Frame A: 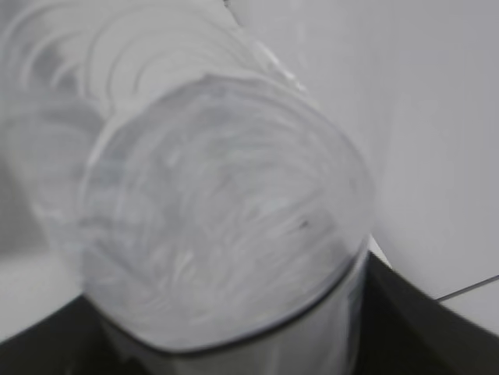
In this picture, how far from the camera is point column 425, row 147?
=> 0.369 m.
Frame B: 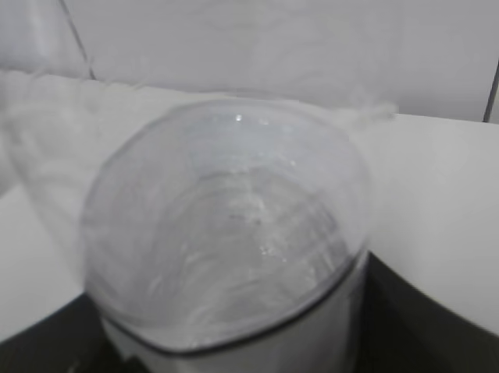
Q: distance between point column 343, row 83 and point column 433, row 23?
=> 0.082 m.
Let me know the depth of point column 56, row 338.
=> 0.069 m.
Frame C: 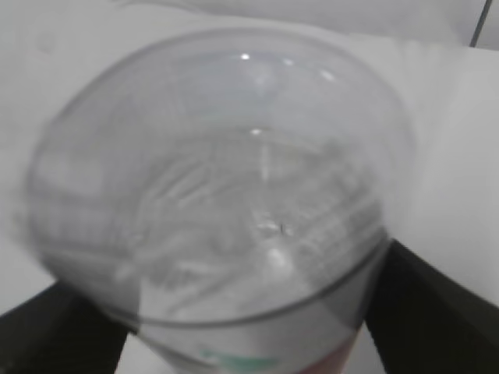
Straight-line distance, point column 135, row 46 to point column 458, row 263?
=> 0.288 m.
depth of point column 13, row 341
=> 0.066 m.
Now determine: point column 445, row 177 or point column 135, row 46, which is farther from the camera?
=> Point column 135, row 46.
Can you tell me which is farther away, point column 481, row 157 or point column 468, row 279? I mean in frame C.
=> Point column 481, row 157.
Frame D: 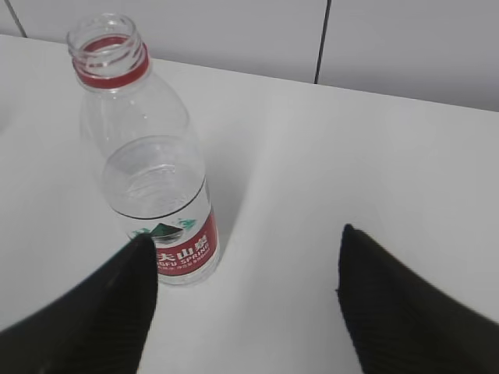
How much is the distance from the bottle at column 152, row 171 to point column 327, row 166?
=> 0.235 m.
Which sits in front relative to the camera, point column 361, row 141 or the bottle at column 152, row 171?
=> The bottle at column 152, row 171.
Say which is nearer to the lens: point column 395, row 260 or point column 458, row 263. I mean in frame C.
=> Point column 395, row 260.
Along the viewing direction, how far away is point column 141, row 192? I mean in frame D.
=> 0.215 m.
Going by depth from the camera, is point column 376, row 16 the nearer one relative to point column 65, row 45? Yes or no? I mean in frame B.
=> Yes.
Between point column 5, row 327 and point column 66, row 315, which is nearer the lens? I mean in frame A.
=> Point column 66, row 315.
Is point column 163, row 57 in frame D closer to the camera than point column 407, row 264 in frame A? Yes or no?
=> No.
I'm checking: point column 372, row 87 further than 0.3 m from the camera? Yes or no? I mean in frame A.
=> Yes.
